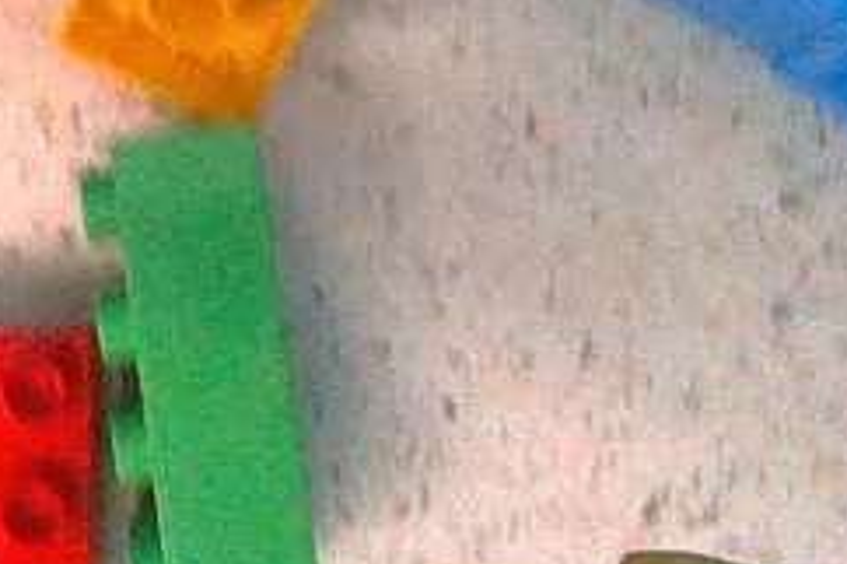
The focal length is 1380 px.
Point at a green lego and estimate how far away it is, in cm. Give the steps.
Position in the image: (204, 436)
Opposite edges: (138, 390), (287, 369)
Span in the image = sqrt((287 - 138)**2 + (390 - 369)**2) = 150 px
Actual span ~ 1.9 cm
Distance = focal length * actual span / span in the image = 1380 * 1.9 / 150 = 17.5 cm
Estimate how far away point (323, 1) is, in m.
0.213
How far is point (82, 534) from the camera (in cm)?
18.1
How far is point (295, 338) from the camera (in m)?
0.207
